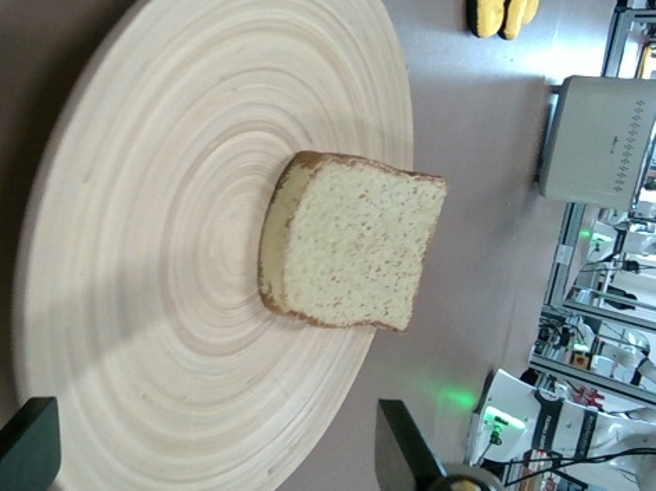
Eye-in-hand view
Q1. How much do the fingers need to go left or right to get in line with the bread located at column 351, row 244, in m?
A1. 0.07m right

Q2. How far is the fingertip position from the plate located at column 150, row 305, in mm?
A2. approximately 91mm

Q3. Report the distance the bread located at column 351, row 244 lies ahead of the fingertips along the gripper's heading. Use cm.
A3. approximately 18cm

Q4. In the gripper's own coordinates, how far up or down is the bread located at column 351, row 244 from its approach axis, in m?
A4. 0.04m up

